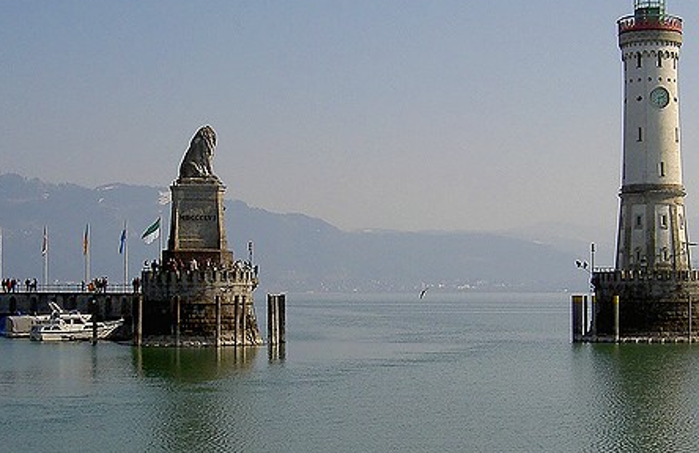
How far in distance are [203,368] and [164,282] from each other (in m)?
10.3

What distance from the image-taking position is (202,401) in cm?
5497

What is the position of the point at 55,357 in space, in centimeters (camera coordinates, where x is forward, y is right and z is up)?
(7808, -1561, -700)

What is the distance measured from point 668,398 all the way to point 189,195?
104 feet

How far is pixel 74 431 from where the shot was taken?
46.2 m

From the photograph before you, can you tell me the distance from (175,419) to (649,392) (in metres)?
20.7

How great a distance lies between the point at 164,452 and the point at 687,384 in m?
28.5

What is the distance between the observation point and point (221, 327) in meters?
78.6

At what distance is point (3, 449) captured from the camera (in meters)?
42.2

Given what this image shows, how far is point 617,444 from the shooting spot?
4346cm

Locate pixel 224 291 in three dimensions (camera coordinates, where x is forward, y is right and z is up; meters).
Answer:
(78.05, -6.65, -3.48)

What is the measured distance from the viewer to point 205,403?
54439 millimetres

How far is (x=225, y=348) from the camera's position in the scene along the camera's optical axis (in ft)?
257

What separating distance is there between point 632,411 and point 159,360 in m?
27.6

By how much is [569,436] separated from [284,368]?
96.2 ft

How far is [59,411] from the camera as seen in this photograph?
52069 millimetres

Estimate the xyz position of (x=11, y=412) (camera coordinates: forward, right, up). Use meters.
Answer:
(51.80, -11.92, -6.59)

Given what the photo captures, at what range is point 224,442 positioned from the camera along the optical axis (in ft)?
143

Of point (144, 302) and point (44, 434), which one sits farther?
point (144, 302)
